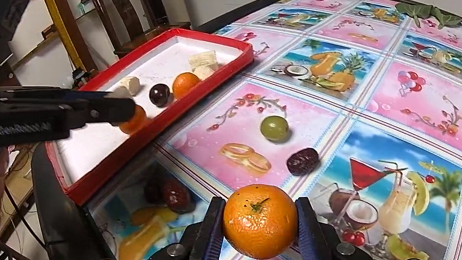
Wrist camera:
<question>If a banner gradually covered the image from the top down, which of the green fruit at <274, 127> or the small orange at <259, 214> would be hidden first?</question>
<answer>The green fruit</answer>
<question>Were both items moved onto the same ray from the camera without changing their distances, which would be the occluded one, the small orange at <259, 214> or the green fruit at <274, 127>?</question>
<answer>The green fruit</answer>
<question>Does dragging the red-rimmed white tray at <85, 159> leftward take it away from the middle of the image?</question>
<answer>Yes</answer>
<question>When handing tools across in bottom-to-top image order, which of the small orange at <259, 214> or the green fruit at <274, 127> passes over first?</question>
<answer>The small orange</answer>
